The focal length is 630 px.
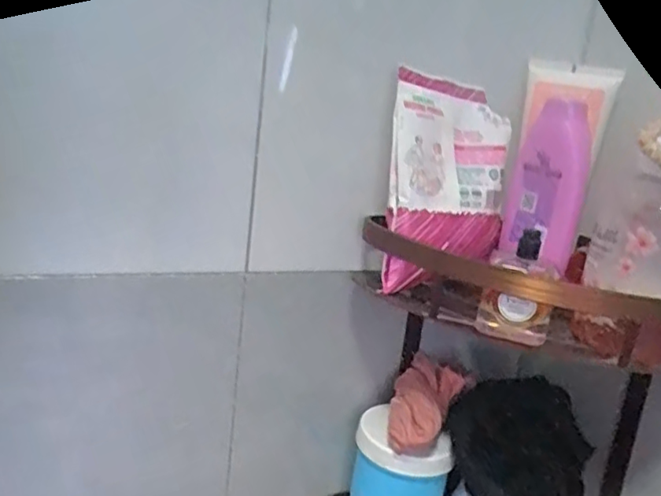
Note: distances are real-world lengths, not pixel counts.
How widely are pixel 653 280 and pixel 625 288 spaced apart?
0.060ft

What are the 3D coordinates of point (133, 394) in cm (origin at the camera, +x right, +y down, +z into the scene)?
(-15.5, 11.5, 49.1)

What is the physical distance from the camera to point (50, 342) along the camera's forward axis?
44.7 cm

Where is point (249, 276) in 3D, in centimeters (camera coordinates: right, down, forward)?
(-6.5, 2.3, 50.2)

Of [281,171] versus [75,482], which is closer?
[75,482]

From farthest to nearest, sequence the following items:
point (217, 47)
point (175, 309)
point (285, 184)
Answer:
point (285, 184) > point (175, 309) > point (217, 47)

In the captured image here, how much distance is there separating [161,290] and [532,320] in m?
0.266

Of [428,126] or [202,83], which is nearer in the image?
[202,83]

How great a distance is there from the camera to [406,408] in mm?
513

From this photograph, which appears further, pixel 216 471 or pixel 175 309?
pixel 216 471

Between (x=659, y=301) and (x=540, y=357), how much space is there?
0.638 feet

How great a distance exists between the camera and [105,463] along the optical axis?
0.507 meters

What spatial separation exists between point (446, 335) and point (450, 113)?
213 millimetres

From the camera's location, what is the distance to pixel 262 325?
51.6cm

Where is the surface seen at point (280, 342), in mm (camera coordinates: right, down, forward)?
(-42, 80, 530)

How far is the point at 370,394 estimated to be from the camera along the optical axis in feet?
1.927

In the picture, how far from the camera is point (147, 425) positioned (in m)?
0.508

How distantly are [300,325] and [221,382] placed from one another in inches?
3.18

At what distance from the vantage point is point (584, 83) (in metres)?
0.536

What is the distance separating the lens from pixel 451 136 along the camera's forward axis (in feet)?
1.687

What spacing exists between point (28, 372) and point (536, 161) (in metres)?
0.411

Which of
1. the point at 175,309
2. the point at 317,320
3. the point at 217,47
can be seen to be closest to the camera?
the point at 217,47

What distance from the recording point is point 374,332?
566mm
